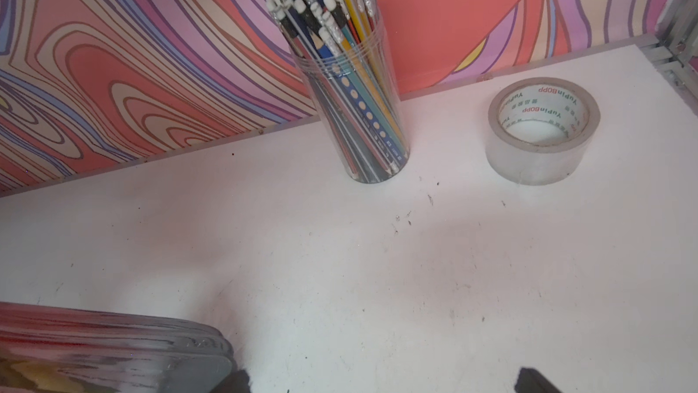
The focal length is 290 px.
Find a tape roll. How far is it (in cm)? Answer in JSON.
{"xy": [543, 112], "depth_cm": 32.8}
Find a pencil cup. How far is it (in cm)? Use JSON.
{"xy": [351, 81], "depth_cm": 25.0}
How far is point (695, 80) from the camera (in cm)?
34.6
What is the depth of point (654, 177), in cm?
27.9
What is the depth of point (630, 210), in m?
0.269
